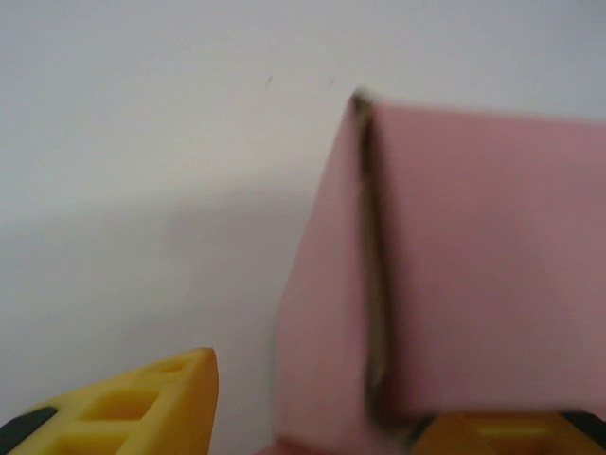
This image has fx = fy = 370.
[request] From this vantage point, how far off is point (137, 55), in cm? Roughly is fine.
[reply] Somewhere near 25 centimetres.
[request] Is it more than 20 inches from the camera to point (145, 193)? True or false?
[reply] False.
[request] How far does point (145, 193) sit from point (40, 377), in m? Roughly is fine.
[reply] Roughly 0.09 metres in a straight line.
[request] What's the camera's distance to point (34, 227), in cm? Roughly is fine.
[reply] Maybe 16 centimetres.
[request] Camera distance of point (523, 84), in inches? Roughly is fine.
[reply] About 10 inches.
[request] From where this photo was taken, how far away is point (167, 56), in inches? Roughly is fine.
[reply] 10 inches from the camera.
